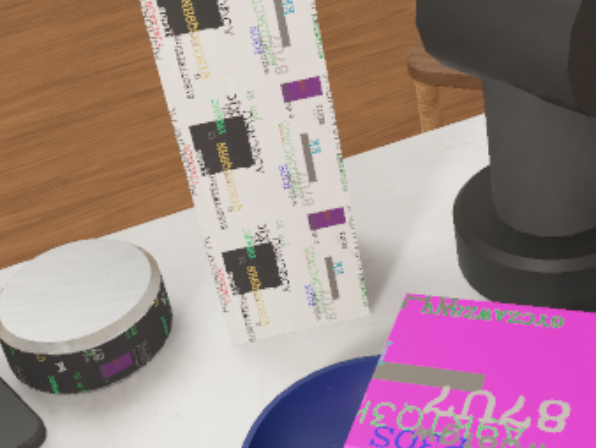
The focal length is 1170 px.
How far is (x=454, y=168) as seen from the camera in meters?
0.668

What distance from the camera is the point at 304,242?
1.801 feet

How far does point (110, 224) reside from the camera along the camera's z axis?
2.073 m

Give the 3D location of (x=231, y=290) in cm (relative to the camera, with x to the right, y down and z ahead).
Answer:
(-3.1, 3.1, 56.0)

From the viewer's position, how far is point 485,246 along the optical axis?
21.84 inches

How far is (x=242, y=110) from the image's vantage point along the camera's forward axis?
503 millimetres

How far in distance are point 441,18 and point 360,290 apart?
141mm

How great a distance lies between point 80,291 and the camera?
0.578 meters

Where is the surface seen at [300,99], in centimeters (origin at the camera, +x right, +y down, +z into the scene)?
(0.1, -5.4, 50.4)

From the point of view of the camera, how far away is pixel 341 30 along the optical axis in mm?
2508

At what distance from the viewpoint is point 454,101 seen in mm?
2207

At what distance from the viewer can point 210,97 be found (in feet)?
1.633

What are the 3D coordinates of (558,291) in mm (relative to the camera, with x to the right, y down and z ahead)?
(120, 31, 544)
